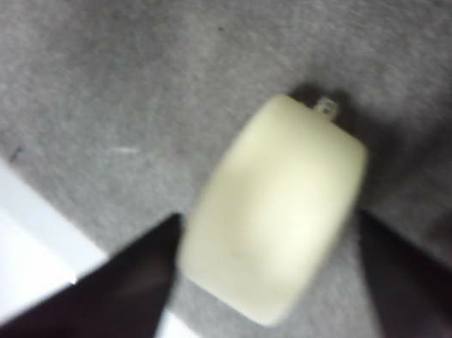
The estimated width of the plain bun is 35 millimetres.
The depth of the plain bun is 92 millimetres.
Lengthwise, the plain bun comes in at around 63 millimetres.
